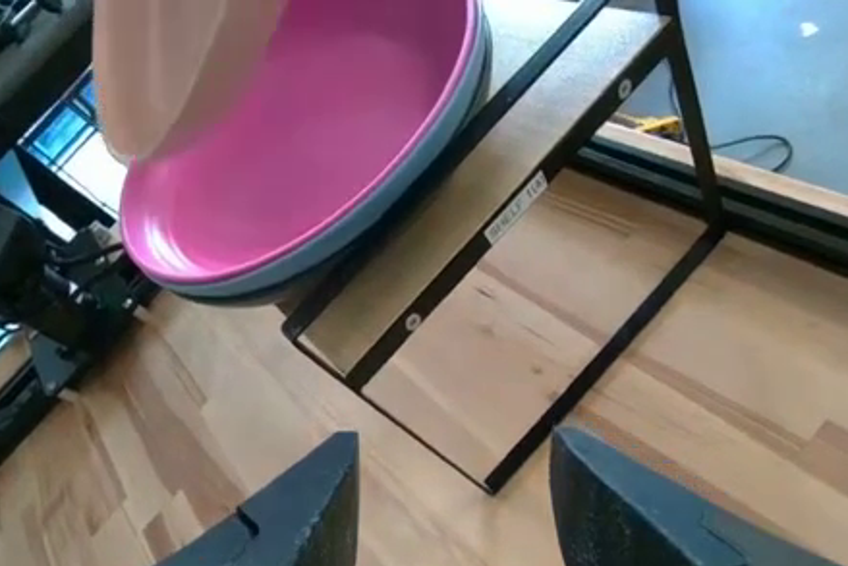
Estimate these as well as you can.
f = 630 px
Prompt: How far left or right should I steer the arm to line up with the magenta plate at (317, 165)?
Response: Left by 4.8 centimetres

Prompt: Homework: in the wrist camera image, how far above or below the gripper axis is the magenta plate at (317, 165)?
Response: Up by 3.4 centimetres

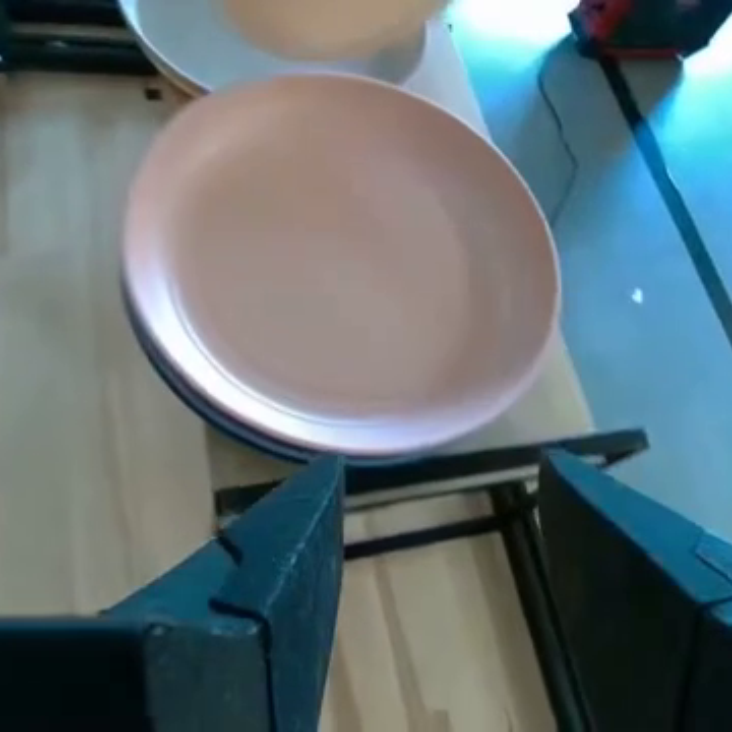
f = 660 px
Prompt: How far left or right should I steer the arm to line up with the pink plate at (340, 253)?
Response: Left by 3.1 centimetres

